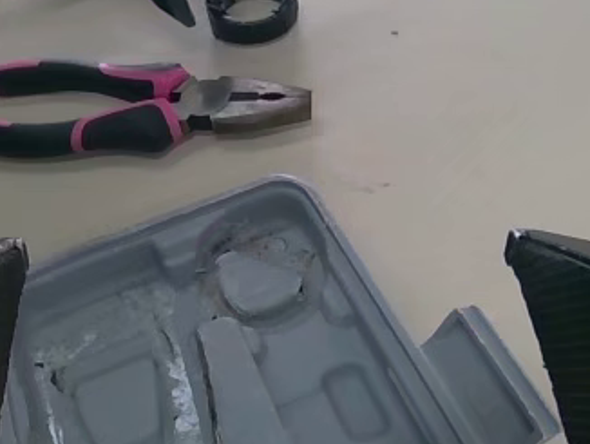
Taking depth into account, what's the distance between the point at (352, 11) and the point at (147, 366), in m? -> approximately 0.212 m
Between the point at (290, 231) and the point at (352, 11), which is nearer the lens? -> the point at (290, 231)
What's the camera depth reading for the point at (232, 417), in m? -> approximately 0.212 m
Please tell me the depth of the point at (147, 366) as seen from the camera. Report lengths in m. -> approximately 0.227 m
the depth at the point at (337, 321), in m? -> approximately 0.234 m
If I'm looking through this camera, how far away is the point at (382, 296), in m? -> approximately 0.232 m
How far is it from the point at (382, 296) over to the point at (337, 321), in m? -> approximately 0.017 m
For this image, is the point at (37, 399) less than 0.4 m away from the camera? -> yes
